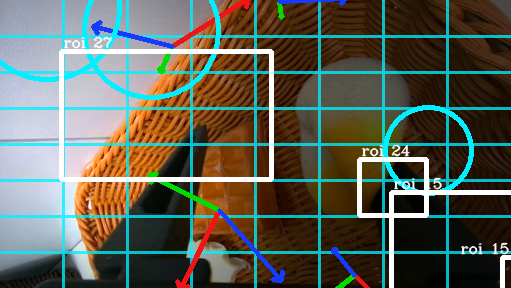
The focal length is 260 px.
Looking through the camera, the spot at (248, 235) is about 23.0 centimeters away.
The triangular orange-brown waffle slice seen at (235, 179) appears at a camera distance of 18.9 centimeters.
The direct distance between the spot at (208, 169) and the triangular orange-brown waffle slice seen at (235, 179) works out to 2.6 centimeters.
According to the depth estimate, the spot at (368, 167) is 8.0 centimeters from the camera.
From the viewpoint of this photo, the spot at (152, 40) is 14.2 centimeters away.
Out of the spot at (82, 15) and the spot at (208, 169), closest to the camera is the spot at (82, 15).
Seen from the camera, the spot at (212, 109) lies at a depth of 19.5 centimeters.
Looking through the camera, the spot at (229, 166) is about 19.1 centimeters away.
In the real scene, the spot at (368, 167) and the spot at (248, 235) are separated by 17.2 centimeters, point to point.
